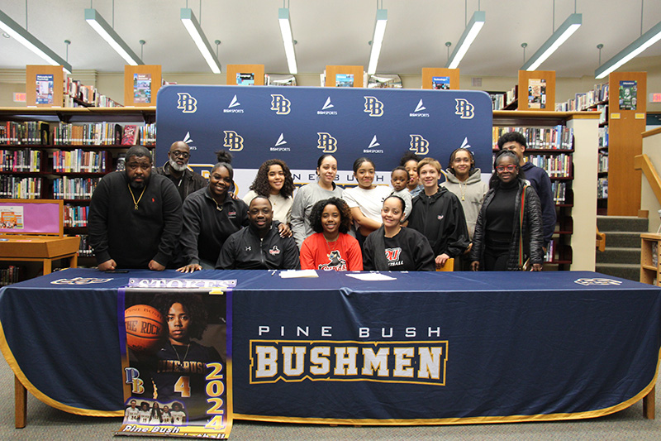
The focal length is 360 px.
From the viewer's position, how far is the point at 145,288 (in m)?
1.61

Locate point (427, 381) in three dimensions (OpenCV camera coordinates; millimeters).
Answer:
(443, 731, 1633)

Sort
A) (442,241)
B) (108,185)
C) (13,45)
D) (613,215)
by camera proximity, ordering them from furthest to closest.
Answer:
(13,45) → (613,215) → (442,241) → (108,185)

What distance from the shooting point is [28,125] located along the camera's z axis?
15.6ft

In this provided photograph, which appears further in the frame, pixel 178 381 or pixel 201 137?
pixel 201 137

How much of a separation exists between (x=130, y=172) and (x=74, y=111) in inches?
143

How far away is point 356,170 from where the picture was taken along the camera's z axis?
290cm

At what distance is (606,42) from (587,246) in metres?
5.14

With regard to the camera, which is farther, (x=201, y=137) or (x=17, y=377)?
(x=201, y=137)

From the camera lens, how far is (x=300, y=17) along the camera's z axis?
21.3ft

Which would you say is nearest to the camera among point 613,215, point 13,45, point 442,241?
point 442,241

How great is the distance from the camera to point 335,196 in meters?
2.77

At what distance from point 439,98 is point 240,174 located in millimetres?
2175

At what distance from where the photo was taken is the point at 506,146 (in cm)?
294

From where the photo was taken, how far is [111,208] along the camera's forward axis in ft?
6.88

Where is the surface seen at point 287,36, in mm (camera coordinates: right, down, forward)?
(-692, -2981, 5820)

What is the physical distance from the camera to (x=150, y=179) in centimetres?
216

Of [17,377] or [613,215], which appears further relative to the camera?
[613,215]

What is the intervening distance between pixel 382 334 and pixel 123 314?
1.16 m

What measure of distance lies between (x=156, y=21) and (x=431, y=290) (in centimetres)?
731

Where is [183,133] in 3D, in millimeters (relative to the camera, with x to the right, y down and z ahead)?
(-1469, -869, 3586)

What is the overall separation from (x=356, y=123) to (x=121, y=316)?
2770mm

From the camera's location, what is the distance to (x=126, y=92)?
4.81 metres
